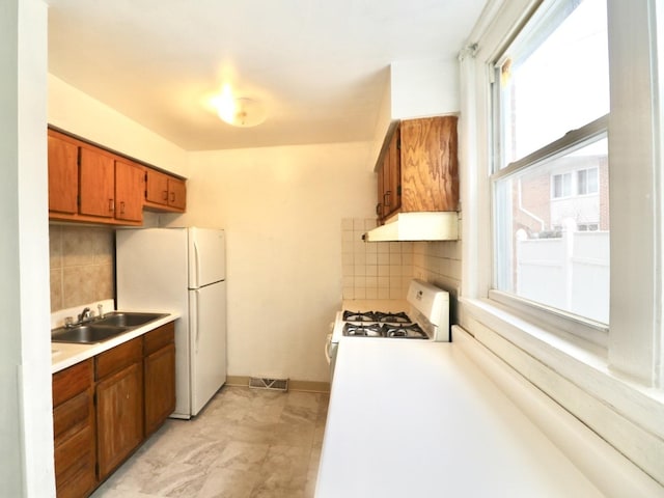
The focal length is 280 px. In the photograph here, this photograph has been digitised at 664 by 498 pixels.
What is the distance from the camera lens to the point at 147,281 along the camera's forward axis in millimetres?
2406

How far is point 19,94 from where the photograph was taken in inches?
41.7

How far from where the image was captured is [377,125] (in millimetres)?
2277

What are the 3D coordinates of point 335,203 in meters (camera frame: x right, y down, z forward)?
(0.04, -0.45, 2.85)

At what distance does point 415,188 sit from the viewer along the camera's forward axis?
156 centimetres

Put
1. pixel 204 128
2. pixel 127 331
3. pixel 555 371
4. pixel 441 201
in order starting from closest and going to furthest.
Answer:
pixel 555 371
pixel 441 201
pixel 127 331
pixel 204 128

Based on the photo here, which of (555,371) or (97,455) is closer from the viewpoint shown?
(555,371)

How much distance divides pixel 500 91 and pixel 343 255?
1.83 m

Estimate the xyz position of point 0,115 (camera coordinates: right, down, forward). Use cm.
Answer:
(-125, -50, 107)

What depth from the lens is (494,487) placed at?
64 cm

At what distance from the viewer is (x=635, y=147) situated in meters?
0.64

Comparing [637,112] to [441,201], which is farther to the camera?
[441,201]

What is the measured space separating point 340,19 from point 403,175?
0.78 metres

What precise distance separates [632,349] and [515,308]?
56 cm

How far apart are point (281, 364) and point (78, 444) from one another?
5.29 feet

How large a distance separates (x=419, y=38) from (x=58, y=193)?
218 cm

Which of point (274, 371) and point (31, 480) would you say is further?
point (274, 371)

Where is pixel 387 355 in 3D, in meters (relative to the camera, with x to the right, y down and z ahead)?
(0.28, 0.54, 1.44)

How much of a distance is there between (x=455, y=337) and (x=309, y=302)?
158 centimetres

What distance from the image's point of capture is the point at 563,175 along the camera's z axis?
99cm

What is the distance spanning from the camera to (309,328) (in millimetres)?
2857

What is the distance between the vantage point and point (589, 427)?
28.7 inches

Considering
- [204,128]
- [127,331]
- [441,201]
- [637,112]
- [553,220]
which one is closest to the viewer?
[637,112]
